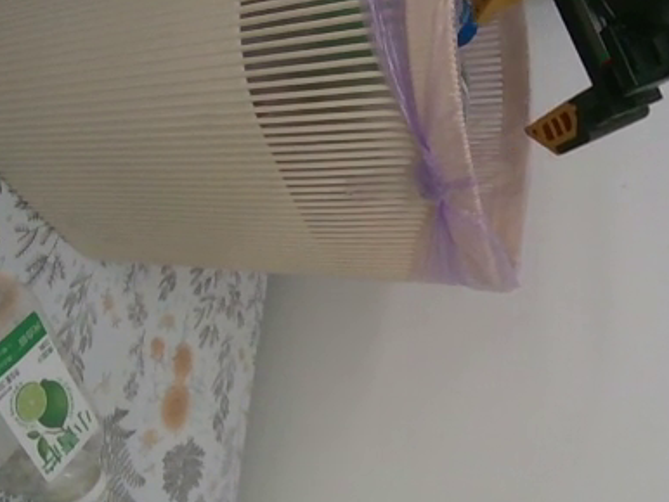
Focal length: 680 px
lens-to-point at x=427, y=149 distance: 318mm
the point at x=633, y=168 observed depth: 720mm
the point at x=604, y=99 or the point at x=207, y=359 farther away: The point at x=207, y=359
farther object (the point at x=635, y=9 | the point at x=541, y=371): The point at x=541, y=371
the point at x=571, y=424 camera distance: 649mm
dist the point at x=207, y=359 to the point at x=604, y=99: 438mm
